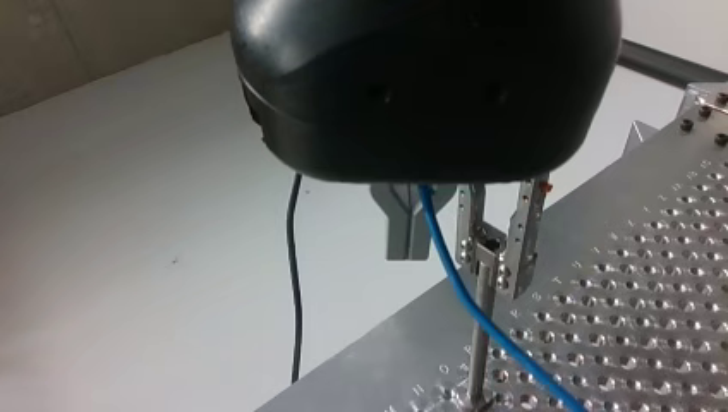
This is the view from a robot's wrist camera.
What depth would a depth sensor at the camera report for the surface at 279,301?
1. 1.22 meters
2. 0.57 meters
=> 1.
What depth would a depth sensor at the camera report for the metal clip at 497,246?
1. 0.21 meters
2. 0.39 meters
3. 0.74 meters
=> 1.
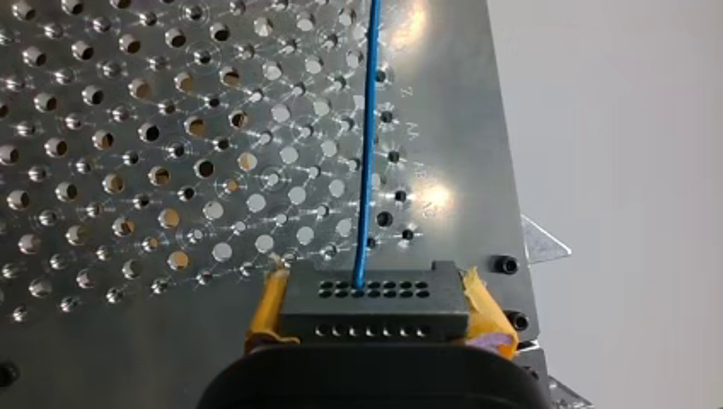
What depth would a depth sensor at the camera report for the surface at 29,346?
1. 1.08 meters
2. 0.23 meters
3. 0.50 meters
4. 2.33 meters
=> 2.
What depth would a depth sensor at the camera report for the surface at 123,346?
1. 0.24 meters
2. 0.37 meters
3. 0.58 meters
=> 1.
